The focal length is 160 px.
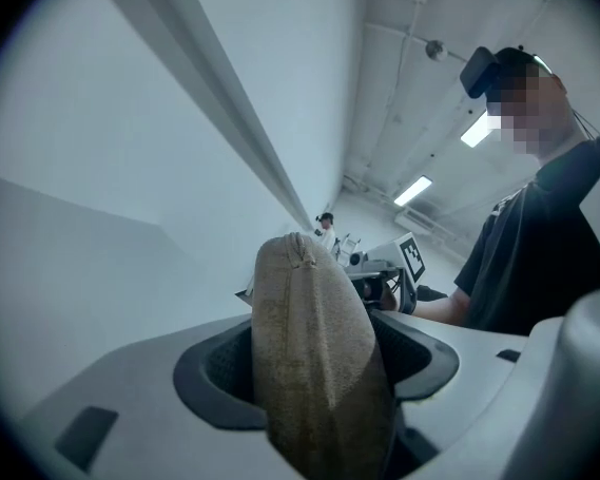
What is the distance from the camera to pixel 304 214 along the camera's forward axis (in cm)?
286.5

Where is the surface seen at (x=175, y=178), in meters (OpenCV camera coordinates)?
(-0.644, -0.304, 0.685)

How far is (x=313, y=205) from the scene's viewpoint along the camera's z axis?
2879 mm

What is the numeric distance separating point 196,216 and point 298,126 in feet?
3.393

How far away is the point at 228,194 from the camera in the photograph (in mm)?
1109

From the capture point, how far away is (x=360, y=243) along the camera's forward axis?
185.29 inches

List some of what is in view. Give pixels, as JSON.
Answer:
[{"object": "glasses case", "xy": [313, 364]}]

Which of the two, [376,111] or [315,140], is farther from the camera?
[376,111]

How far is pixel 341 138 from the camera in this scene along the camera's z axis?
2.274 metres

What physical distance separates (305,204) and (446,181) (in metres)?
2.975

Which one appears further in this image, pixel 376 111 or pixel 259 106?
pixel 376 111

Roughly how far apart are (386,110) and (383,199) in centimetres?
291.8

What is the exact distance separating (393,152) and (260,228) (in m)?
2.936

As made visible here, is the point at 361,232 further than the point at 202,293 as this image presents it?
Yes

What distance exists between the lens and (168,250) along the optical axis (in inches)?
22.35

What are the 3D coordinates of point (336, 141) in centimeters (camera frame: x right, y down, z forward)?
(55.1, -152.0, 217.4)

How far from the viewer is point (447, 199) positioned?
2774 millimetres

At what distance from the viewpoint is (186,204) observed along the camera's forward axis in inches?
32.41
